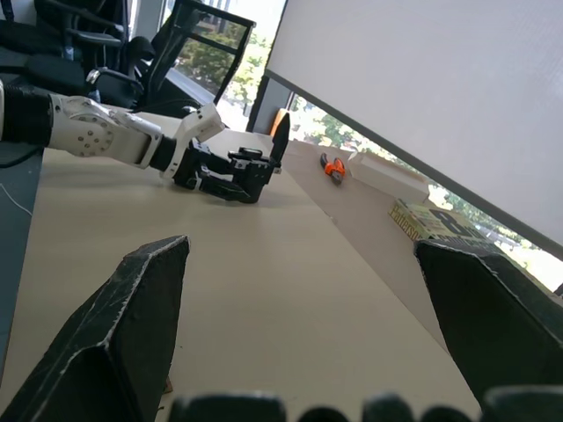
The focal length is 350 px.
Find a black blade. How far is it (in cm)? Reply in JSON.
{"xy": [282, 132], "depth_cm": 48.3}
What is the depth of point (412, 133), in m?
1.041
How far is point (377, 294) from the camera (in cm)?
42.2
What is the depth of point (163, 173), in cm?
45.2
